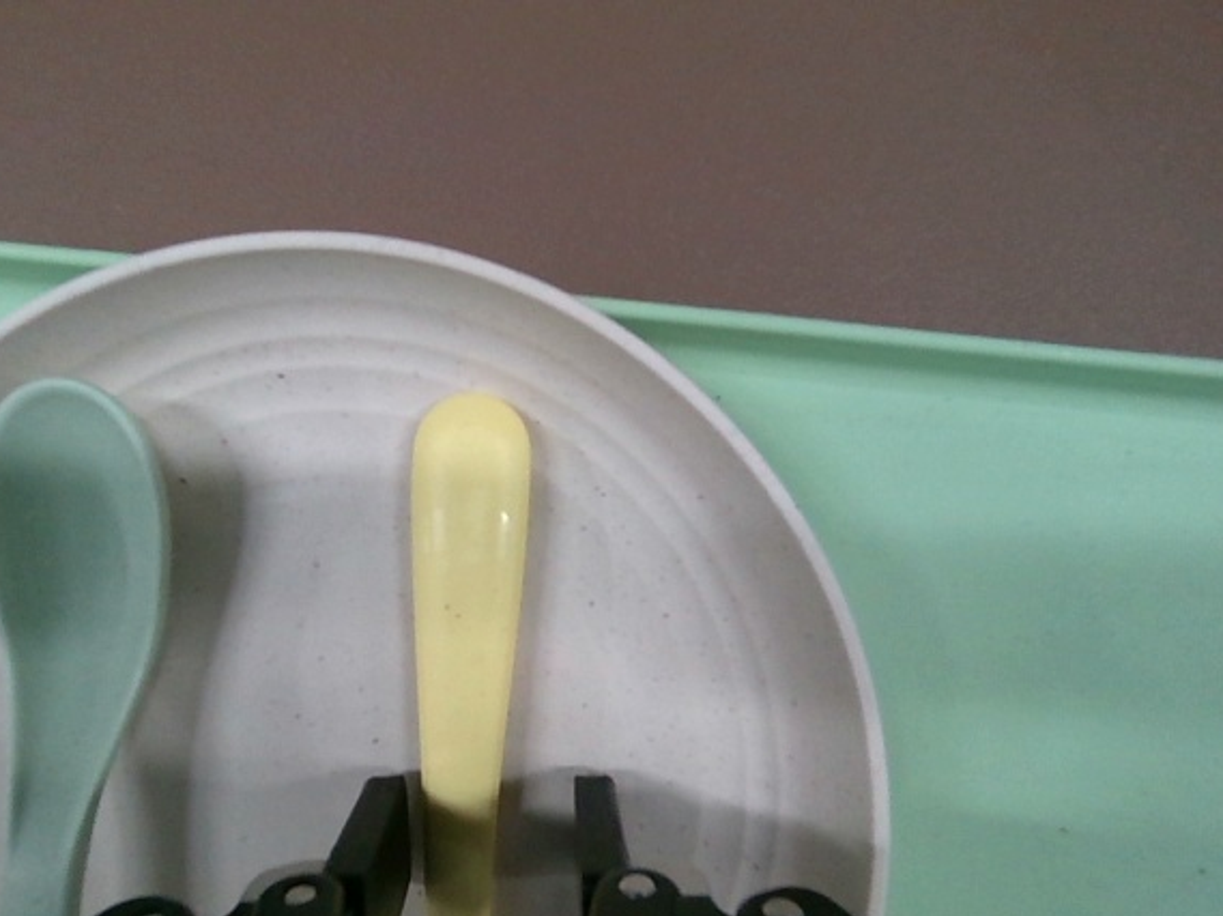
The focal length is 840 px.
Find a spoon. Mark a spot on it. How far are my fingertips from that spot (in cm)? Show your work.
Where the fingertips would meet: pixel (490, 822), depth ≈ 16.4 cm
Spoon: pixel (69, 499), depth ≈ 15.0 cm
Ahead = object depth - fingertip depth = 15.0 - 16.4 = -1.4 cm
Right of the fingertips ≈ -7.5 cm
Down from the fingertips ≈ -6.3 cm
Distance = sqrt(ahead^2 + right^2 + down^2) = sqrt((-1.4)^2 + (-7.5)^2 + (-6.3)^2) = 9.9 cm
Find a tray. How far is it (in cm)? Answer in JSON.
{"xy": [1015, 504], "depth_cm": 16.2}
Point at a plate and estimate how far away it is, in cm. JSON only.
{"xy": [691, 656], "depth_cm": 15.9}
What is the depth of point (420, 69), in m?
0.171
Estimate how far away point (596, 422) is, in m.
0.154
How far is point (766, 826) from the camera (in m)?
0.155
